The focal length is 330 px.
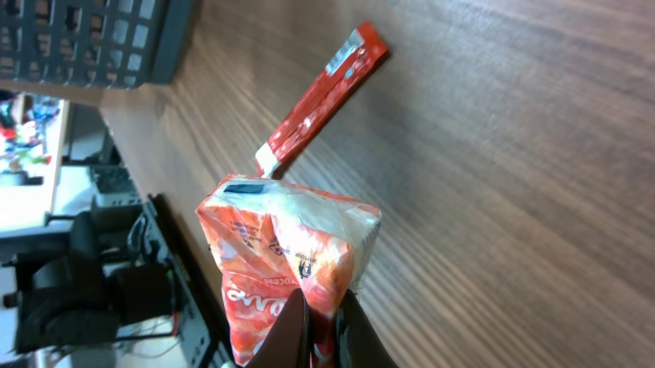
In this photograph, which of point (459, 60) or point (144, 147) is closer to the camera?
point (459, 60)

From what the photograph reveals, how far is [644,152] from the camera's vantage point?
0.14m

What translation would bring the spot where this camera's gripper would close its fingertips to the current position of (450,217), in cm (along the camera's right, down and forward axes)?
(7.4, -1.5, 9.8)

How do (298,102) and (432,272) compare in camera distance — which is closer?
(432,272)

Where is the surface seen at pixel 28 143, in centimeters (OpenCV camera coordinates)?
(-159.3, -21.2, 176.7)

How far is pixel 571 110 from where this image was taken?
0.15m

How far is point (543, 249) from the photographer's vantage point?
16.1 cm

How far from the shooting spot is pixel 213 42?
0.38 m

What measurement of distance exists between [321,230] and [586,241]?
136mm

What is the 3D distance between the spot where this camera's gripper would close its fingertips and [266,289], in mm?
22

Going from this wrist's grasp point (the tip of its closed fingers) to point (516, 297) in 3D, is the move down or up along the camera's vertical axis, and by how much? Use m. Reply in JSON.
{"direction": "down", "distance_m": 0.024}

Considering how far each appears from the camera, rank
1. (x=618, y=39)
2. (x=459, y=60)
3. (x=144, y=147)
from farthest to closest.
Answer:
(x=144, y=147)
(x=459, y=60)
(x=618, y=39)

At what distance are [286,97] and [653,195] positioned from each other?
245 mm

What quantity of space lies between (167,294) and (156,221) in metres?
0.12

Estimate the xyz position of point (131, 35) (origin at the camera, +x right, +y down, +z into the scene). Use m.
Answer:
(-0.230, -0.176, 0.392)

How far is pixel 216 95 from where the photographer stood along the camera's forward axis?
0.38m

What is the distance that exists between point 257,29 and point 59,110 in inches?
72.43

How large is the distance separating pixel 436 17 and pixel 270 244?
0.578 ft

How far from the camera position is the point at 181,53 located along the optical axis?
1.438 ft

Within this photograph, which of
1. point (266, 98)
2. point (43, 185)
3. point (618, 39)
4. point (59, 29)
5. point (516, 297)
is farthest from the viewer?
point (43, 185)

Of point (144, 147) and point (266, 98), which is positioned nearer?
point (266, 98)

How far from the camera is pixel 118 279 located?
345 mm

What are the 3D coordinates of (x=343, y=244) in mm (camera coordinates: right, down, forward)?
(5, 15, 82)

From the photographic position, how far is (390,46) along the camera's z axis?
0.726 ft

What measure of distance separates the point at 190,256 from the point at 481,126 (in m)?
0.37

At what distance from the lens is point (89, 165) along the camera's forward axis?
7.264 feet

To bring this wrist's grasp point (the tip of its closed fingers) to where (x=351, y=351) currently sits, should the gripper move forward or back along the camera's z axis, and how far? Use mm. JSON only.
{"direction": "back", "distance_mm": 33}
